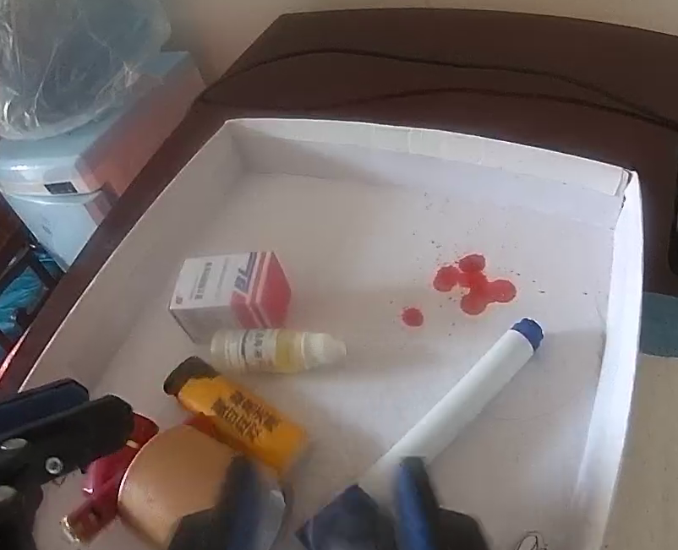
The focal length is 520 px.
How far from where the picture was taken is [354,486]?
0.612 ft

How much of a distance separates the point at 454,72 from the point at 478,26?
9.7 cm

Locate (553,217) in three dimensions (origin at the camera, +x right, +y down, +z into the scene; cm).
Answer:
(11.8, -3.4, 27.0)

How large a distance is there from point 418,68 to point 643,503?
0.352 meters

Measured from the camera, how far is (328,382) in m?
0.232

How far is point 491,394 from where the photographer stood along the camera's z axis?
20.1cm

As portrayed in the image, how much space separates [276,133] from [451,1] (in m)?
0.338

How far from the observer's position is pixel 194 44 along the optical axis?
26.42 inches

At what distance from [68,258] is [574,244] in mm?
683

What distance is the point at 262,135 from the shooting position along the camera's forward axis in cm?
32.2

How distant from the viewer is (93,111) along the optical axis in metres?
0.540

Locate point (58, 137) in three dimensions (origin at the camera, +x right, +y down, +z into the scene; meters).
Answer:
(-0.340, -0.177, 0.560)

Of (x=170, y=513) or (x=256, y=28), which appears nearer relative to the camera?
(x=170, y=513)

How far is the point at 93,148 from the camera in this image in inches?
21.24

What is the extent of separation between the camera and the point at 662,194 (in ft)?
0.882

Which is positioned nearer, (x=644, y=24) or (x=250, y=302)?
(x=250, y=302)

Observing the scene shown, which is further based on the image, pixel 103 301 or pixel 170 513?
pixel 103 301

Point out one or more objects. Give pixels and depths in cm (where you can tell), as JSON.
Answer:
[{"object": "white marker", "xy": [467, 405], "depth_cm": 19.8}, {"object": "white tray", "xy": [615, 303]}]
